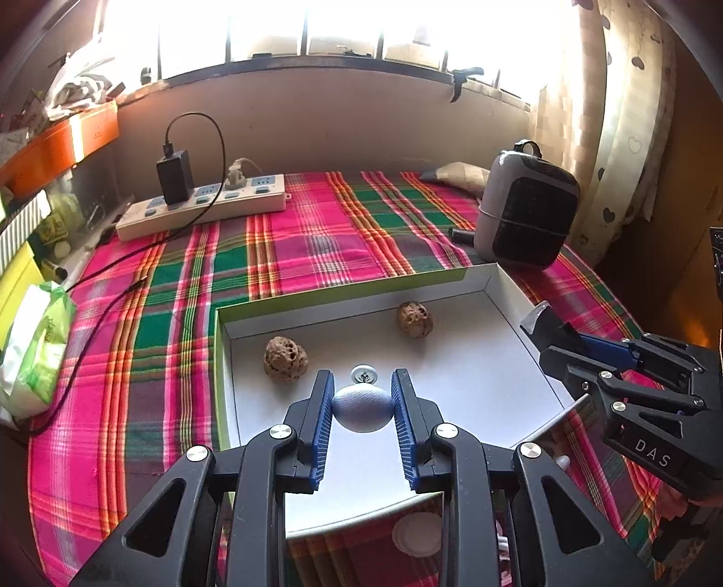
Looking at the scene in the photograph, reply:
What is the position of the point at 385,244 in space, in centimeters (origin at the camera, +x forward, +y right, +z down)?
(29.8, 2.6, -6.9)

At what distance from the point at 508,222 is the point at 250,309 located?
253 millimetres

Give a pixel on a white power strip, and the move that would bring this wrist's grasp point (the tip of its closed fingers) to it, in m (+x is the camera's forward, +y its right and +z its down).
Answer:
(204, 205), offset (0.164, -0.198, -0.163)

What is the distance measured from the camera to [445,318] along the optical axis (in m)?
0.229

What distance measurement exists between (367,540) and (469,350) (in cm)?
15.8

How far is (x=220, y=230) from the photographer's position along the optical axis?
0.297 meters

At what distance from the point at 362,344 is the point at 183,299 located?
168 millimetres

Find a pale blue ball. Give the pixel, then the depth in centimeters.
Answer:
(362,407), 9.6 centimeters

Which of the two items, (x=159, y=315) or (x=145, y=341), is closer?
(x=145, y=341)

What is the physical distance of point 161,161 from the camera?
0.249 m

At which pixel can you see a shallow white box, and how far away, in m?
[506,375], 0.196 m

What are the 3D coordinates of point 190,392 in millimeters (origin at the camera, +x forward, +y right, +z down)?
(163, -120, 60)

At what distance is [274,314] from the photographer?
192mm

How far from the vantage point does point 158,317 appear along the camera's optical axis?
200 mm

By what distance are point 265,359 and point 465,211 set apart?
0.369m

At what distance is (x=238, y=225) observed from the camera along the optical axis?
12.03 inches

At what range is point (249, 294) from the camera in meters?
0.228

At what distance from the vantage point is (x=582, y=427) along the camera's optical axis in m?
0.163

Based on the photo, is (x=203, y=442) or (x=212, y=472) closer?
(x=212, y=472)

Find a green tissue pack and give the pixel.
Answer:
(36, 342)

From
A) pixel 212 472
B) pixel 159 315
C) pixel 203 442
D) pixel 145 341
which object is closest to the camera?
pixel 212 472
